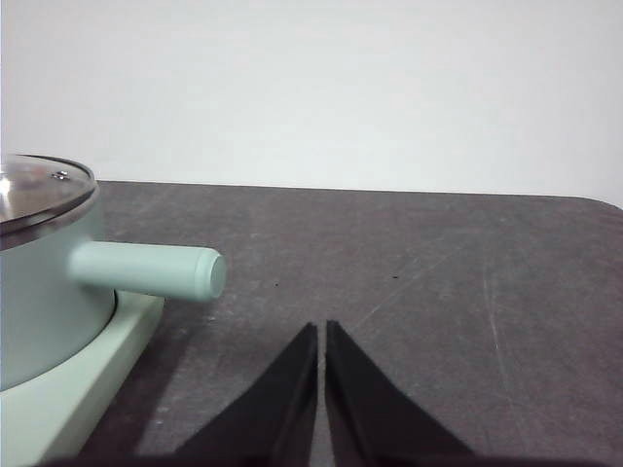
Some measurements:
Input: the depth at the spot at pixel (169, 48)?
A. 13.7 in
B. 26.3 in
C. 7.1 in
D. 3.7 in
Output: B
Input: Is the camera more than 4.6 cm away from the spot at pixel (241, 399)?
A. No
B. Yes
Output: B
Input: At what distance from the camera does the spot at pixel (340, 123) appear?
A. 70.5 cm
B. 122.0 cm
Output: A
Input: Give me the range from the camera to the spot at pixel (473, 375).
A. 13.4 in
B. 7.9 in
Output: A
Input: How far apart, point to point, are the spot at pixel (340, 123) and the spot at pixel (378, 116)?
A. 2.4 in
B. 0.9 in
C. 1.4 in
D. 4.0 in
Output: A
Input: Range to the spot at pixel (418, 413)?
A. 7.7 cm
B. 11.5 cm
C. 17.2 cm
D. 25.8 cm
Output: A
